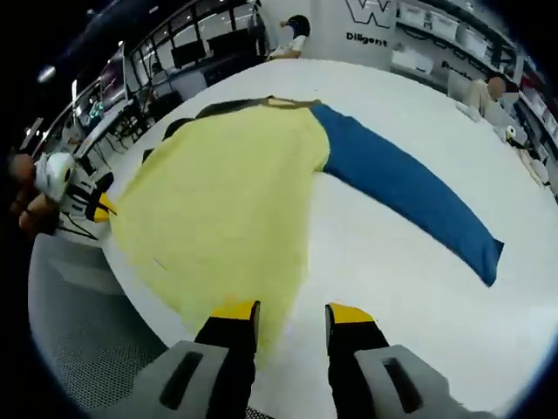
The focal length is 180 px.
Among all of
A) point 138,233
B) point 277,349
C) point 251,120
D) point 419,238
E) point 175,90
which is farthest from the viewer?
point 175,90

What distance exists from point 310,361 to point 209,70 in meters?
2.351

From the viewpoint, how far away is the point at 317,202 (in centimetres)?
20.7

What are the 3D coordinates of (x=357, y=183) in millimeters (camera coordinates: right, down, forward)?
(84, -43, 213)

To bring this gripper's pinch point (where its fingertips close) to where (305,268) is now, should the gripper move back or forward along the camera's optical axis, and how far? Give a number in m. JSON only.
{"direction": "forward", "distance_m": 0.040}

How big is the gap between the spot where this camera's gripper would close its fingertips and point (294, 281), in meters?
0.034

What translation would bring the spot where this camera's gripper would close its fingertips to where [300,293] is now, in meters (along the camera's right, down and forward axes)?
(-0.001, 0.012, 0.028)

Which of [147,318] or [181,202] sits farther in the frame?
[181,202]

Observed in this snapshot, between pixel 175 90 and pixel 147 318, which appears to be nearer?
pixel 147 318

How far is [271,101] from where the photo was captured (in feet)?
1.181

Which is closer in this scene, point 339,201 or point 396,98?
point 339,201

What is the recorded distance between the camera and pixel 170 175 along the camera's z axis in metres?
0.260

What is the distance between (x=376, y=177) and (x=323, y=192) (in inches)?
2.96

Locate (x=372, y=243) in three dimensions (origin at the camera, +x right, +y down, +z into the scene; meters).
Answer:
(0.086, 0.026, 0.174)

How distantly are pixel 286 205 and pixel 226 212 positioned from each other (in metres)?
0.071

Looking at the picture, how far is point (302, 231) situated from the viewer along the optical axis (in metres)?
0.187

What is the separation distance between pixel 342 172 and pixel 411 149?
0.158 meters

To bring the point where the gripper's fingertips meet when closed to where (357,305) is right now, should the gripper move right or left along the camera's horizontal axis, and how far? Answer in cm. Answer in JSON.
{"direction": "right", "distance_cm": 5.0}

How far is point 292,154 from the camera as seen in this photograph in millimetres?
248

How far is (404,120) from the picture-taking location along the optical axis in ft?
1.011

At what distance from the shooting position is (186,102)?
0.508 meters

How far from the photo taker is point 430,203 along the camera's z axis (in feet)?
0.625

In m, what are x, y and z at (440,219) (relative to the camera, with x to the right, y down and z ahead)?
(0.194, 0.001, 0.177)

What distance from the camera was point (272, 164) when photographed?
24.2 centimetres

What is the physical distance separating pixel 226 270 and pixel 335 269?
106 mm

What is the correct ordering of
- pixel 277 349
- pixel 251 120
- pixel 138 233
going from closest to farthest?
pixel 277 349 → pixel 138 233 → pixel 251 120

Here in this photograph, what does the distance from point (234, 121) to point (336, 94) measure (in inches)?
10.50
